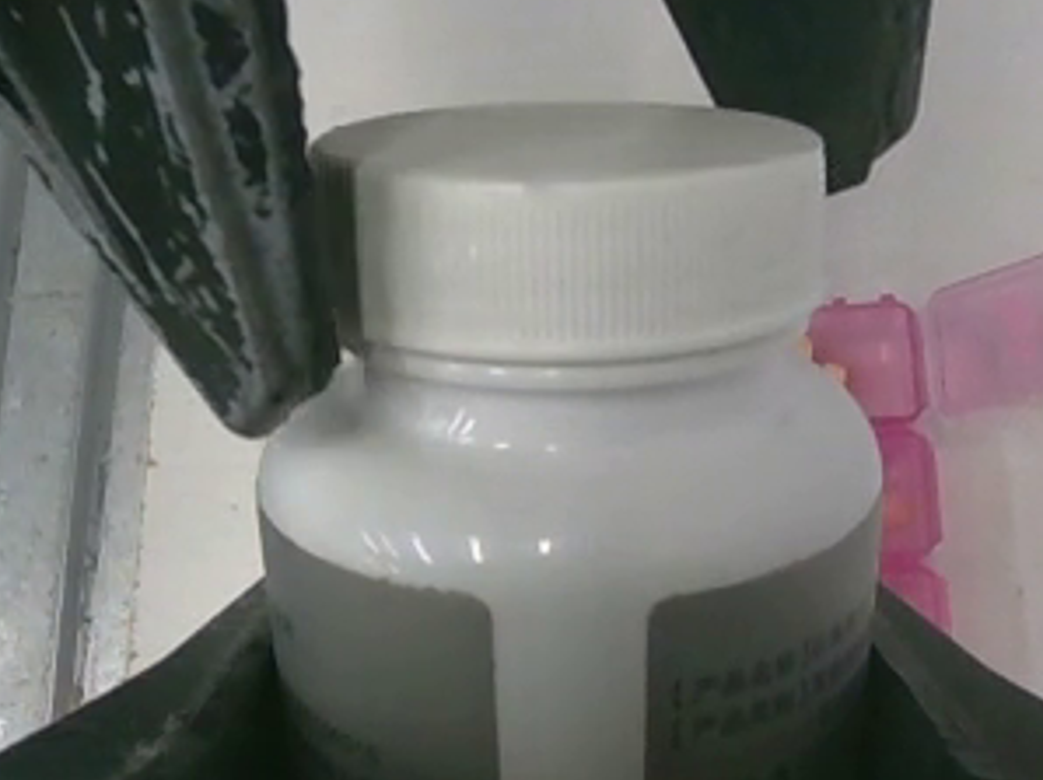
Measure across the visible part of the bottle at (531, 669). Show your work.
Physical size ≈ 4.7 cm
Endpoints: (278, 669), (869, 669)
Apparent size = 869 − 278 = 591 px
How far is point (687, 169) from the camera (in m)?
0.09
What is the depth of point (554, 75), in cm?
33.5
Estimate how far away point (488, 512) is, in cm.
9.2
